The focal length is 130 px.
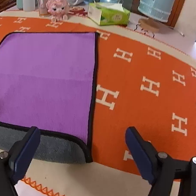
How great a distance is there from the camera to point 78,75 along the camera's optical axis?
0.264 meters

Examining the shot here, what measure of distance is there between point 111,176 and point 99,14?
45.0 cm

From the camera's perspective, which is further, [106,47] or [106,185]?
[106,47]

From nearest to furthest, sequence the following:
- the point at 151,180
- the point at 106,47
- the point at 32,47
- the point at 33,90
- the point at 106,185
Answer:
the point at 151,180 → the point at 106,185 → the point at 33,90 → the point at 32,47 → the point at 106,47

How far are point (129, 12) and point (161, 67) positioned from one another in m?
0.256

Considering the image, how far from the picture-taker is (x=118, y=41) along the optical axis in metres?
0.369

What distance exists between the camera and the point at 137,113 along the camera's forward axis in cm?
24.0

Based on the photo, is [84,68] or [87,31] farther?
[87,31]

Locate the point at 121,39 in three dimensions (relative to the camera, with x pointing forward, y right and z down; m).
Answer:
(0.381, 0.079, -0.184)

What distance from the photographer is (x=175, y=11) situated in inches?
19.23

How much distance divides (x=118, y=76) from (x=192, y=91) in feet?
0.757

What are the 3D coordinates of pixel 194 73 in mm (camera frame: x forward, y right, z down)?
(355, 333, -77)

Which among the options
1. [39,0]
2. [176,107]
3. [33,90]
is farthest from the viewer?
[39,0]

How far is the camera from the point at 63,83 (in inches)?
9.70

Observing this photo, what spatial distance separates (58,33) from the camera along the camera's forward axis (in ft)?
1.130

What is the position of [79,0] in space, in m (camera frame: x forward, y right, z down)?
(0.507, -0.078, -0.476)

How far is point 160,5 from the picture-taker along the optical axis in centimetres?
35.4

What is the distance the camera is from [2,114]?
188 mm

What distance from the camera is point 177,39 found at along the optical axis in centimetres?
48.9

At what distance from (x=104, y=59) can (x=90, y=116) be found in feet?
0.517

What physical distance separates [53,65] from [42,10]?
32.0cm

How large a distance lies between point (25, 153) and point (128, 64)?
29.5cm

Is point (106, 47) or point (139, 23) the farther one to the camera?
point (139, 23)
